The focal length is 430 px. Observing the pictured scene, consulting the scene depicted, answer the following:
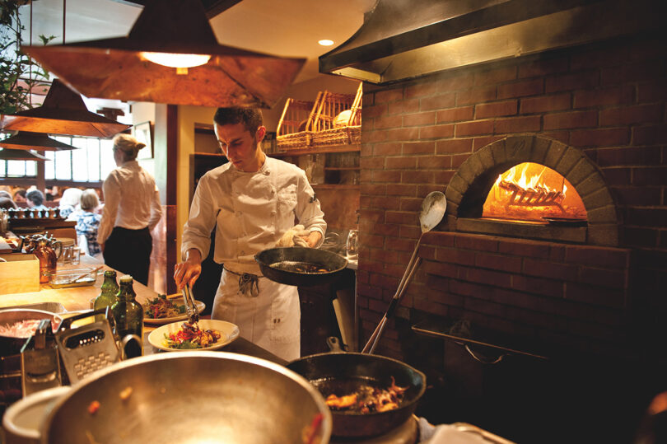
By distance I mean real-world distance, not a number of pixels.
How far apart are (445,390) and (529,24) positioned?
6.32ft

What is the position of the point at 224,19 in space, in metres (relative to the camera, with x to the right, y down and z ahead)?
(-0.93, -1.74, 3.66)

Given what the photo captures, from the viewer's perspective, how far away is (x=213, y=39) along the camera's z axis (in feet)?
2.42

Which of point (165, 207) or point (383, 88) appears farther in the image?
point (165, 207)

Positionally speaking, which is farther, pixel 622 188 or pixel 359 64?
pixel 359 64

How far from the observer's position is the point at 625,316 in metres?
1.77

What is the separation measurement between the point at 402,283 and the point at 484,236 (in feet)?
1.70

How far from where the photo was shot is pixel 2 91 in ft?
10.3

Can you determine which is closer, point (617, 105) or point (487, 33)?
point (617, 105)

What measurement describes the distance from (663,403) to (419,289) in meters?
1.94

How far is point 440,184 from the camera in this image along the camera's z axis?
2.46 meters

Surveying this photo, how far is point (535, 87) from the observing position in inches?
80.7

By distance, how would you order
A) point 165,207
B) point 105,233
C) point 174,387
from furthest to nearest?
point 165,207, point 105,233, point 174,387

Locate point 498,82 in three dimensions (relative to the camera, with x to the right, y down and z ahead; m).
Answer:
(0.84, -0.71, 2.18)

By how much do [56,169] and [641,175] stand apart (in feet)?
36.5

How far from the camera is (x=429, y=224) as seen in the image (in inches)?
97.3

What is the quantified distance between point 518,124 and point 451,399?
150 cm

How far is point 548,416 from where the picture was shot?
6.79 feet

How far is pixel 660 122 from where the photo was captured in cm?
171

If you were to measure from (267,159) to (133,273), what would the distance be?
2829mm

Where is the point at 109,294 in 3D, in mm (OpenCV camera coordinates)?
(-904, 292, 1722)

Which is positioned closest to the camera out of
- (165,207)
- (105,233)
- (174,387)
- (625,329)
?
(174,387)

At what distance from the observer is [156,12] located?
0.72 m
